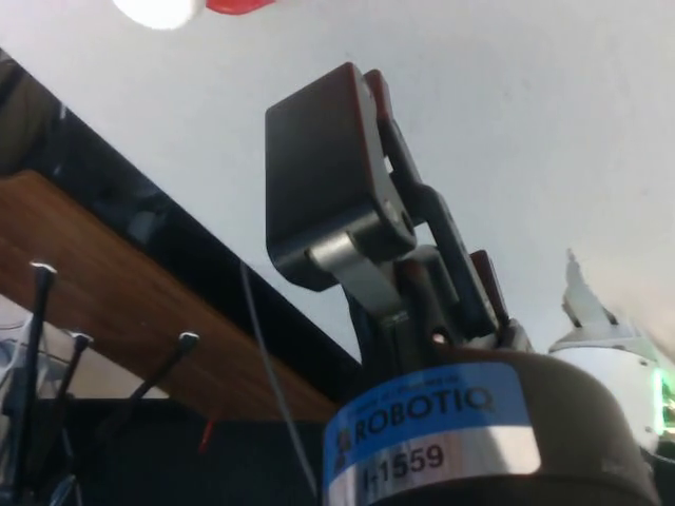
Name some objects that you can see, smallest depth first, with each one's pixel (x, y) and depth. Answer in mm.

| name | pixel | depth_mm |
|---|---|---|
| white round object | [634, 380] | 730 |
| black antenna | [24, 378] | 998 |
| brown wooden board | [135, 313] | 1070 |
| black antenna | [53, 426] | 1087 |

